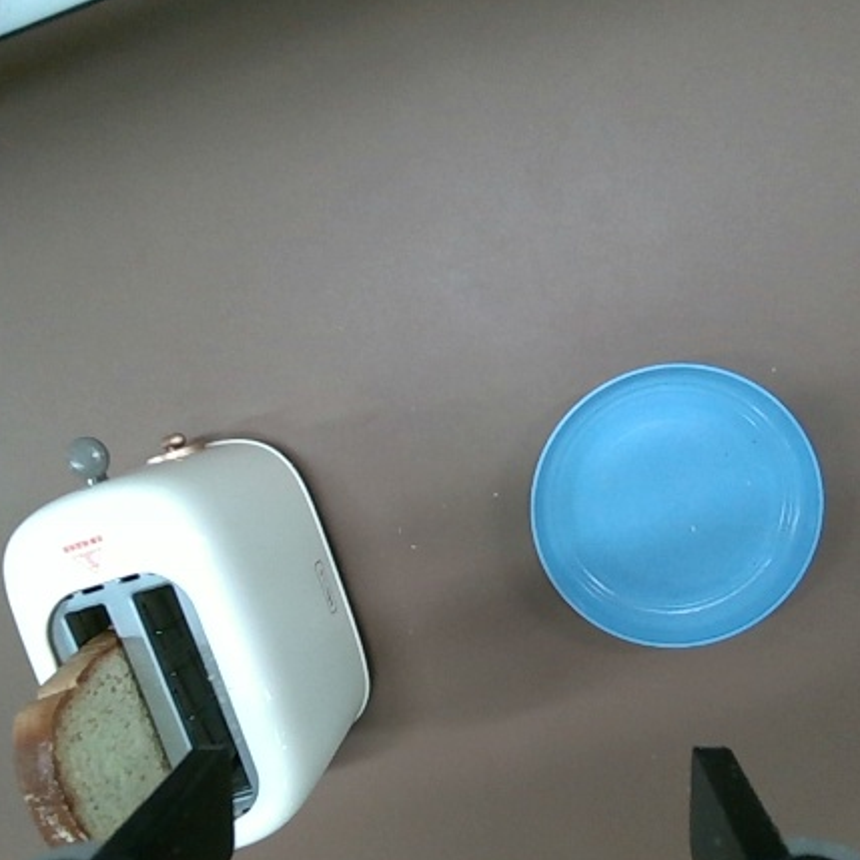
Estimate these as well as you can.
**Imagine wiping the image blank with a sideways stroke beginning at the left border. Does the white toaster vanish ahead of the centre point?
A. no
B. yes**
B

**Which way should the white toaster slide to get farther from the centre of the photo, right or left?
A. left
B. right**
A

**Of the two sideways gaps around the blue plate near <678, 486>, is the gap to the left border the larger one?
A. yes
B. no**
A

